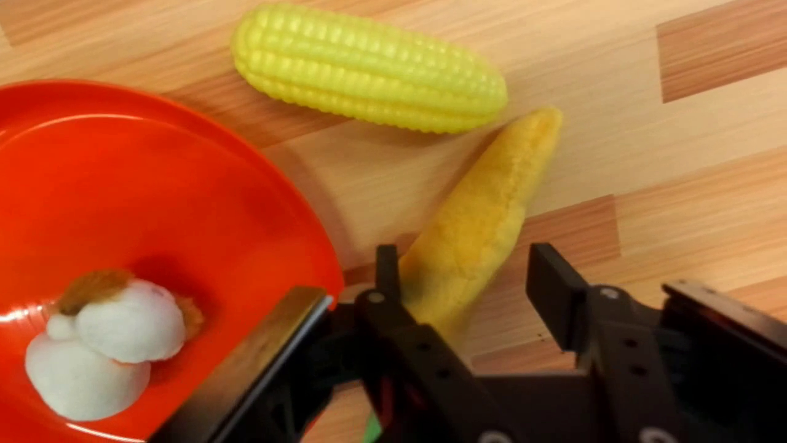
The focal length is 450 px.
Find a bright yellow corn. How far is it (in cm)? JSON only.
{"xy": [369, 67], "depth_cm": 13.8}
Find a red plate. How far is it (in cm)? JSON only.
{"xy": [184, 184], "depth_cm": 18.0}
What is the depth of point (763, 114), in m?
0.172
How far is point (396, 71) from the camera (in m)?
0.139
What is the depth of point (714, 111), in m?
0.172
